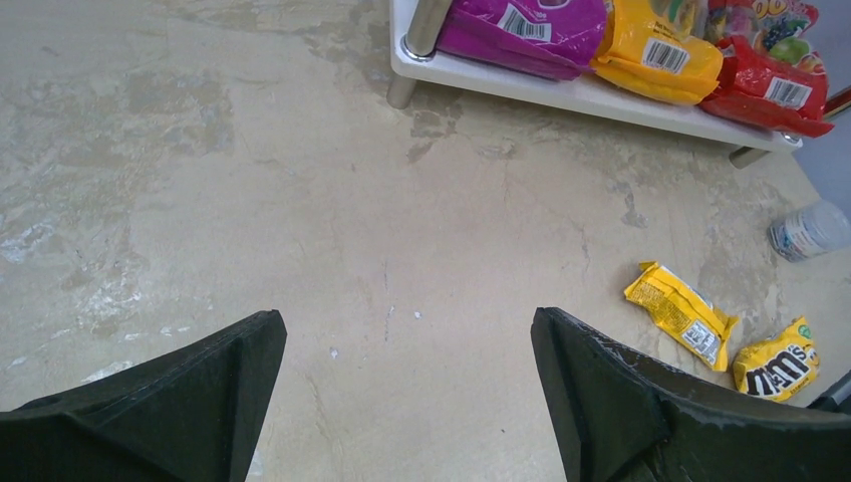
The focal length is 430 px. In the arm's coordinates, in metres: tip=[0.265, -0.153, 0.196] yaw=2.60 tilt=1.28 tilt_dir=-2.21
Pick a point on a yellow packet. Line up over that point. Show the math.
Yellow packet: pixel (686, 316)
Where the gripper would land: (339, 382)
Gap right in the picture ≈ 0.316 m
Gap up in the picture ≈ 0.070 m
Picture right, in the arm's axes = (cos(yaw), sin(yaw)) = (cos(2.60), sin(2.60)) = (-0.857, 0.516)
Picture up, in the arm's axes = (-sin(yaw), cos(yaw)) = (-0.516, -0.857)
Move = gap right · picture right + gap up · picture up = 0.316 · (-0.857, 0.516) + 0.070 · (-0.516, -0.857) = (-0.307, 0.103) m
New position = tip + move = (0.265, -0.153) + (-0.307, 0.103) = (-0.042, -0.050) m
Distance to move = √((-0.307)² + 0.103²) = 0.324 m
Lined up already (within 0.02 m)? 0.324 ≥ 0.02, so no
